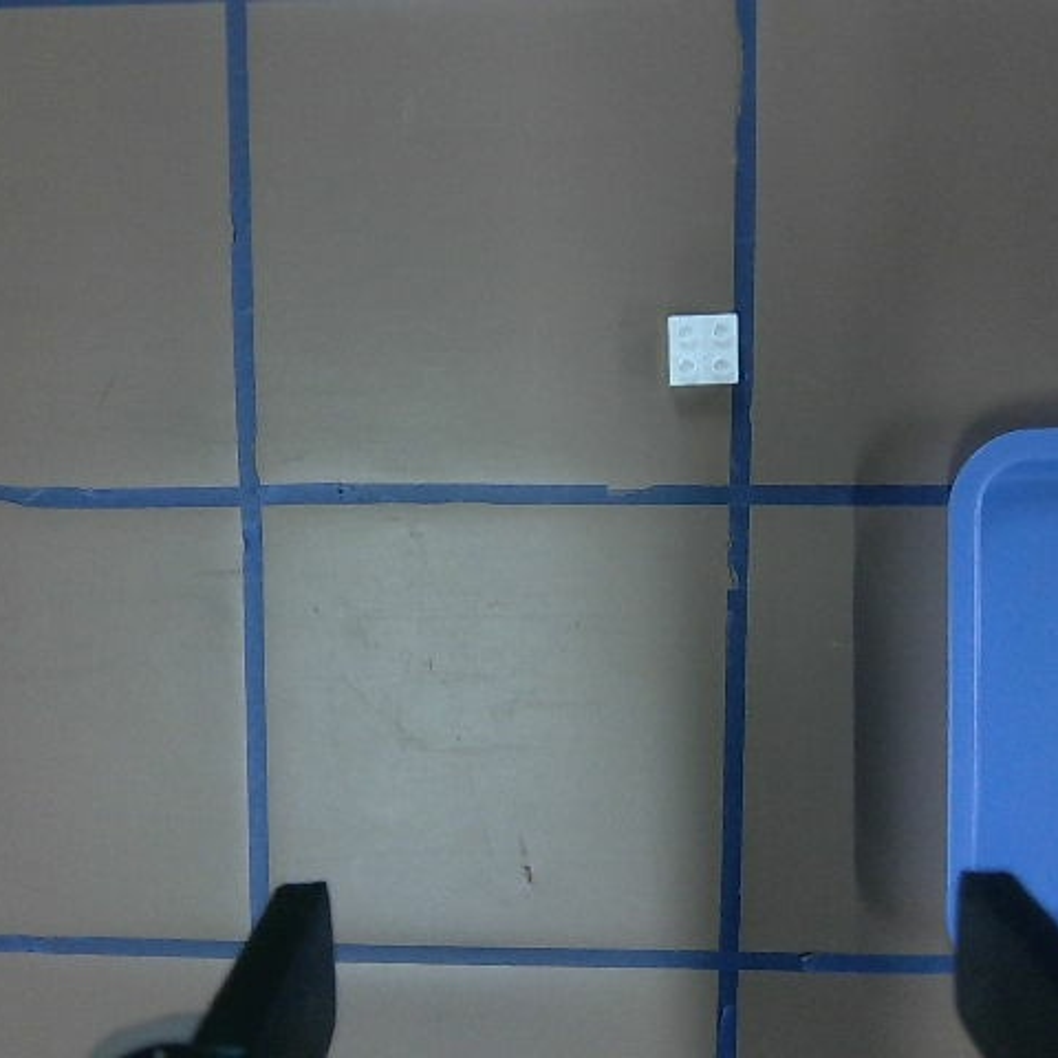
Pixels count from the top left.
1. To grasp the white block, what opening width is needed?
The real width of the white block is roughly 3.1cm.
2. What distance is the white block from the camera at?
The white block has a depth from the camera of 46.9cm.
